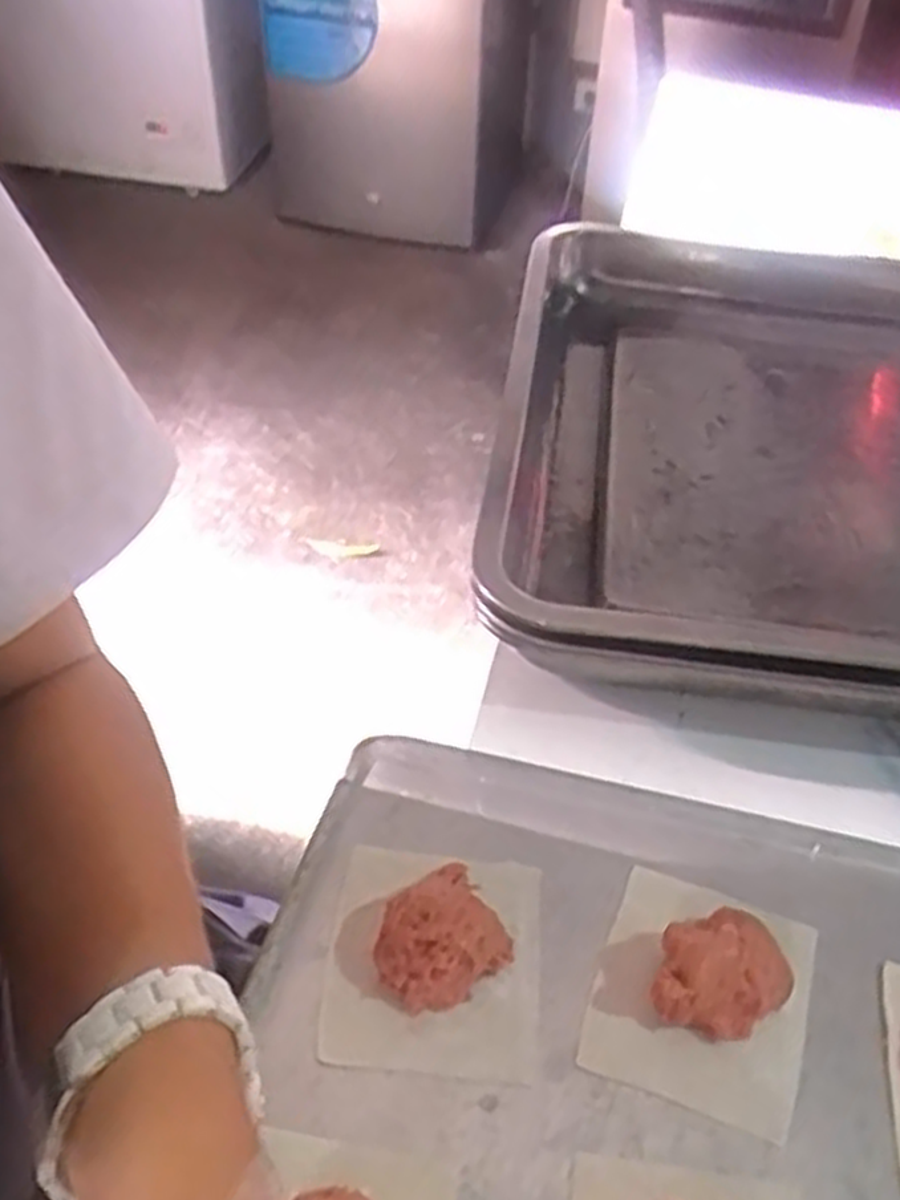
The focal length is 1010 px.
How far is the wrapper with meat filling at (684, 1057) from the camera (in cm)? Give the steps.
Edge pixels: (597, 964), (806, 1040)
Physical size ≈ 7.9 cm
Apparent size = √((806 - 597)² + (1040 - 964)²) = 222 px
Depth = focal length · physical size / apparent size = 1010 · 7.9 / 222 = 35.9 cm
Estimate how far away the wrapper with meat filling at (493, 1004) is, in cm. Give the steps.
Edge pixels: (430, 854), (430, 1076)
Physical size ≈ 7.9 cm
Apparent size = 1076 - 854 = 222 px
Depth = focal length · physical size / apparent size = 1010 · 7.9 / 222 = 35.9 cm
